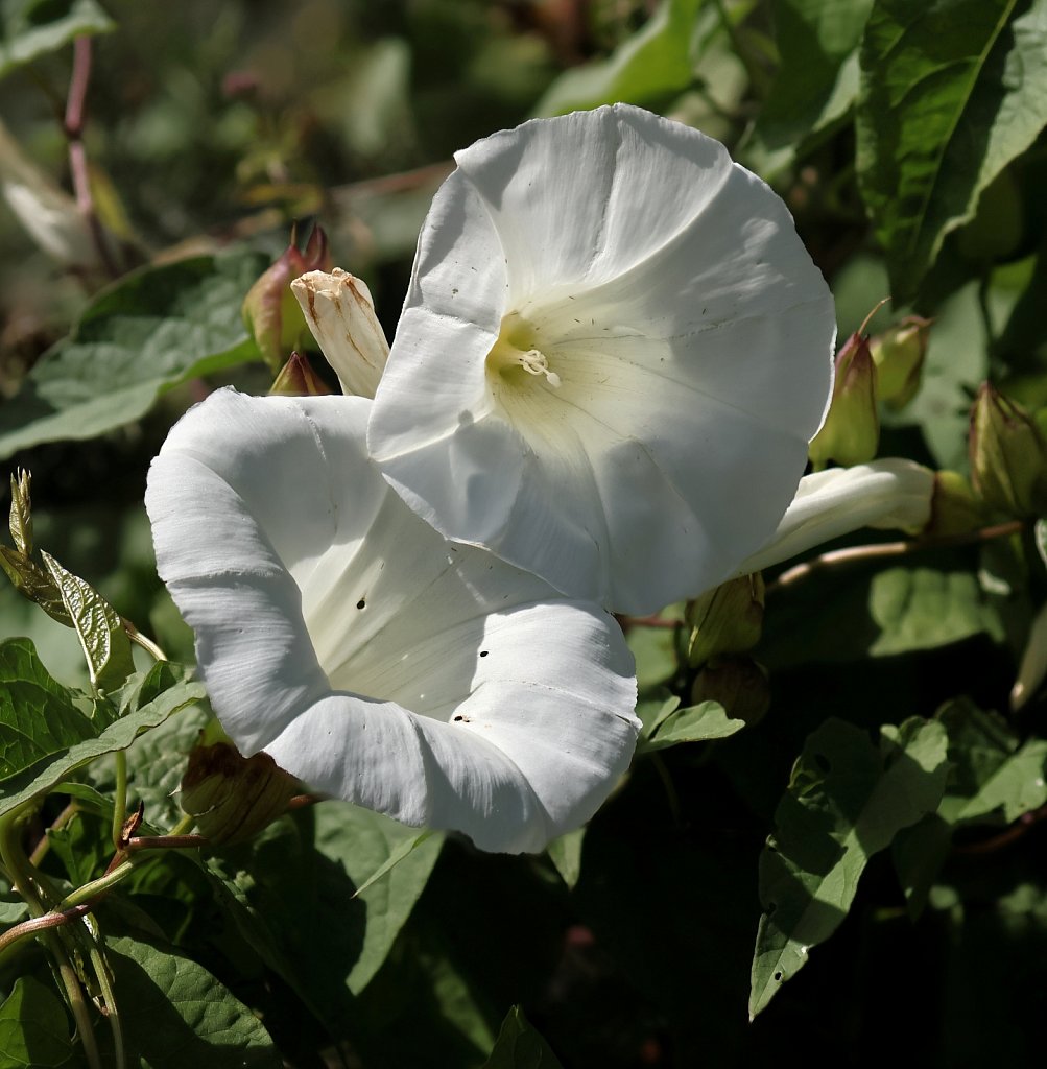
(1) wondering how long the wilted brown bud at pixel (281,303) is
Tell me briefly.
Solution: Best guess, 2.0cm.
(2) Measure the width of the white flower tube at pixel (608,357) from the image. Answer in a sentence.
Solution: That'd be about 6.0cm.
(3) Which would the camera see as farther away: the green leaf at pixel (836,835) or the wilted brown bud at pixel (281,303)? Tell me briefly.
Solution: The wilted brown bud.
